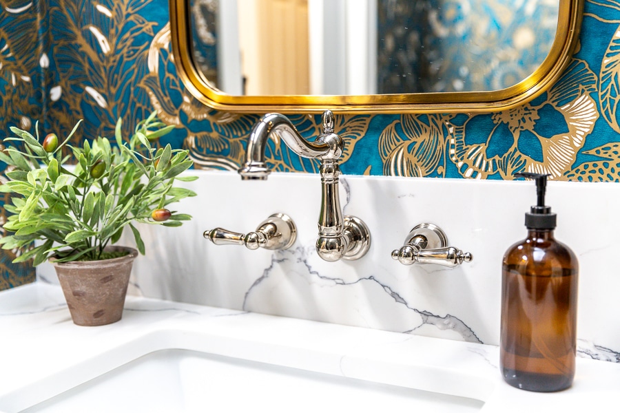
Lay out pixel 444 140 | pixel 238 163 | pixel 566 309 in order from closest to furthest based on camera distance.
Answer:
pixel 566 309
pixel 444 140
pixel 238 163

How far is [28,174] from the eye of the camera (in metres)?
0.88

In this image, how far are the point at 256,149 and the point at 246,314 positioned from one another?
384 millimetres

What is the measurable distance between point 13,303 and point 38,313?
94mm

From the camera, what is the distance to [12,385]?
2.49 ft

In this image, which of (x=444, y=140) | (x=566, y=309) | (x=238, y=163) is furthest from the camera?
(x=238, y=163)

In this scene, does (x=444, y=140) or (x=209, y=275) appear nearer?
(x=444, y=140)

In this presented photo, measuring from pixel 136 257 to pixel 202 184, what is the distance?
173mm

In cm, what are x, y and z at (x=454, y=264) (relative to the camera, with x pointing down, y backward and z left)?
(8, -80, -19)

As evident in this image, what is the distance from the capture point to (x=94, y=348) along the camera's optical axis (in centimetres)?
87

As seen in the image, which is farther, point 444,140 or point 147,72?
point 147,72

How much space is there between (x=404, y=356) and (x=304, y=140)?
32 centimetres

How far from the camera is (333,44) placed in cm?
93

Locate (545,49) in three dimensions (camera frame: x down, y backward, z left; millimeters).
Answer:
(-206, -790, -308)

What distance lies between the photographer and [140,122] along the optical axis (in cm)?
108

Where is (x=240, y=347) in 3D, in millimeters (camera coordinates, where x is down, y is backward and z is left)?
(211, -905, 104)

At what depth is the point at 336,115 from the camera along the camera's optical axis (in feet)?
3.09

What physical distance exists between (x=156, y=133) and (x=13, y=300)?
1.40 ft

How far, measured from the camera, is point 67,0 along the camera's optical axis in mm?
1168

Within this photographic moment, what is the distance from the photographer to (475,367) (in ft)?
2.57

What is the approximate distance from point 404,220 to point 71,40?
2.45ft

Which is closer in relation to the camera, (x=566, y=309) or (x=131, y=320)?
(x=566, y=309)

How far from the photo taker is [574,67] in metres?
0.79
